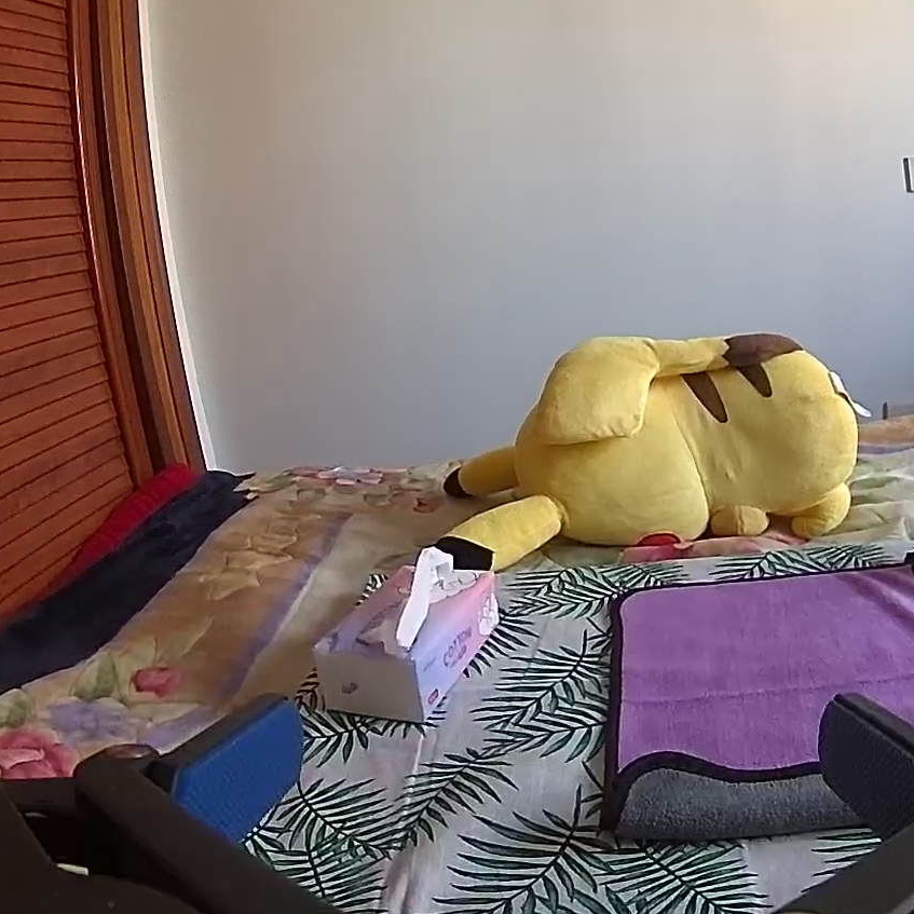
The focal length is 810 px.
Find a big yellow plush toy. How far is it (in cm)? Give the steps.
Location: (723, 436)
Edge pixels: (633, 338), (653, 534)
Span in the image = sqrt((653 - 633)**2 + (534 - 338)**2) = 197 px
Actual span ~ 21.0 cm
Depth = focal length * actual span / span in the image = 810 * 21.0 / 197 = 86.3 cm
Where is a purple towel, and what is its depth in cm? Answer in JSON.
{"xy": [730, 674], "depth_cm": 55.1}
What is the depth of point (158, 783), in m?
0.093
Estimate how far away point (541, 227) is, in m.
1.718
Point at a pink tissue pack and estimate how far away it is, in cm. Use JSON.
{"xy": [399, 651], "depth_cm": 52.3}
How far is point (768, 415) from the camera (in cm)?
82.0
